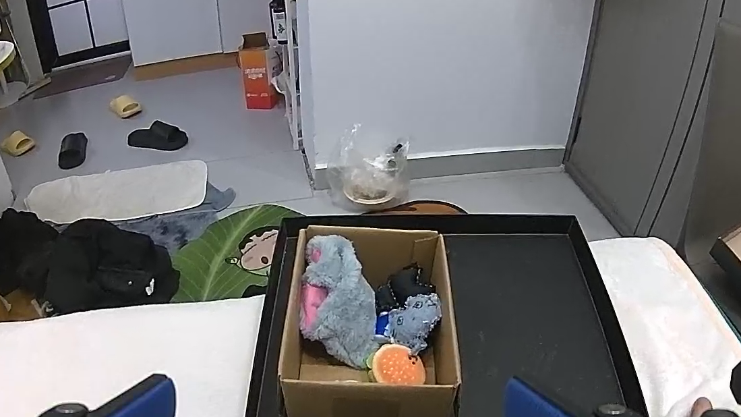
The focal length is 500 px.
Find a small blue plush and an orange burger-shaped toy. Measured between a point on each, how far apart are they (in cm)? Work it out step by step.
Small blue plush: at (417, 318), depth ≈ 49.5 cm
Orange burger-shaped toy: at (400, 366), depth ≈ 47.8 cm
Difference in the image plane ≈ 4.8 cm
Depth difference = 49.5 − 47.8 = 1.7 cm
Straight-line distance = √(difference in the image plane² + depth difference²) = √(4.8² + 1.7²) = 5.1 cm
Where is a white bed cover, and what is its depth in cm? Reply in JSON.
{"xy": [46, 355], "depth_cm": 53.4}
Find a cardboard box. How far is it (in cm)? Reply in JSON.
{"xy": [369, 403], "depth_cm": 41.5}
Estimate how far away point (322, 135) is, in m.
1.485
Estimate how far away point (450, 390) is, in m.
0.399
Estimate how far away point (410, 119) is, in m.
1.499
